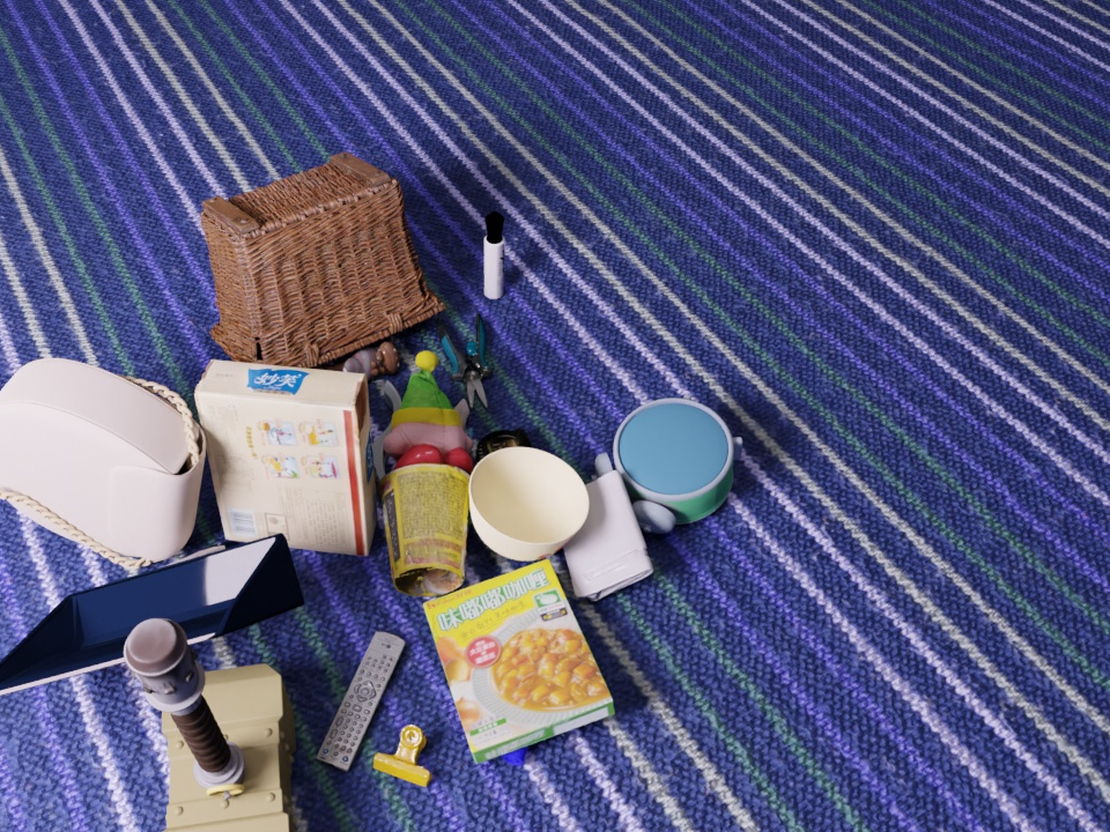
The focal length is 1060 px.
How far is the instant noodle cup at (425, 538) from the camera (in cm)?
104.8
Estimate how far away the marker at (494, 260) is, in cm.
128.5
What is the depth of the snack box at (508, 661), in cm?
97.5
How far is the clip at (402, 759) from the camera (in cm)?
93.5
